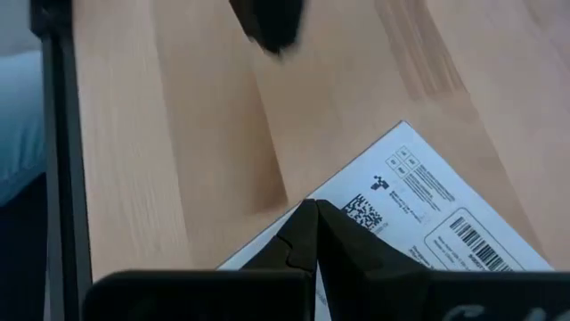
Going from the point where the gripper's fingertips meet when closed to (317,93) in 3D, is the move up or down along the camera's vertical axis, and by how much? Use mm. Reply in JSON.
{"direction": "up", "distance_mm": 50}

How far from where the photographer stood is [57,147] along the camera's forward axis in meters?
0.13

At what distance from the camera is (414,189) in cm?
10.8

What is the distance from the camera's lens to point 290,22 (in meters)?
0.08

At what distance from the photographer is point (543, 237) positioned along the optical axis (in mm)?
114

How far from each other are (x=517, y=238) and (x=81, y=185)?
179mm

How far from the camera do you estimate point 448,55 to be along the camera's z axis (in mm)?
132

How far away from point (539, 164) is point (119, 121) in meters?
0.19

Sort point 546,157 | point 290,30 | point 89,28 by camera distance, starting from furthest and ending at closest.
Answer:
point 89,28
point 546,157
point 290,30

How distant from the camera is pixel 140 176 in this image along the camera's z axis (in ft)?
0.42

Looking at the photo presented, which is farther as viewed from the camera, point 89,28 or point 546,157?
point 89,28

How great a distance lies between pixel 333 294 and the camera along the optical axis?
79mm

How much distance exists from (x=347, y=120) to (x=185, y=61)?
0.08 metres

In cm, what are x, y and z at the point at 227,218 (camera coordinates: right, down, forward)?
(-2.5, 2.5, 12.3)

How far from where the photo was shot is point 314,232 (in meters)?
0.08

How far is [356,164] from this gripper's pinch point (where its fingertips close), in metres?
0.03

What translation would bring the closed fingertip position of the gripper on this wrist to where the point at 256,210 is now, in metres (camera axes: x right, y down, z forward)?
(-0.023, 0.003, 0.014)

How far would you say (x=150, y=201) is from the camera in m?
0.13

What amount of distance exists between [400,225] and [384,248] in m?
0.04

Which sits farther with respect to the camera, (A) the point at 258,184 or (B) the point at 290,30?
(A) the point at 258,184

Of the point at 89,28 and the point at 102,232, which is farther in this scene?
the point at 89,28

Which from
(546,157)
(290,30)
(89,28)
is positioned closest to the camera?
(290,30)

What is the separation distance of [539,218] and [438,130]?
5.2cm

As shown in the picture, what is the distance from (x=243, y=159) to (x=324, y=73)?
0.179 ft

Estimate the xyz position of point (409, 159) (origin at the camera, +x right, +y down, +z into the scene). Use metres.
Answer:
(0.048, -0.001, 0.112)

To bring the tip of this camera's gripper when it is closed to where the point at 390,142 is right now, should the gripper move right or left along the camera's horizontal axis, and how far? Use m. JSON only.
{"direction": "right", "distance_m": 0.032}

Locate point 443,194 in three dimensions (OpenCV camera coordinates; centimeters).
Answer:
(5.9, 1.2, 10.7)
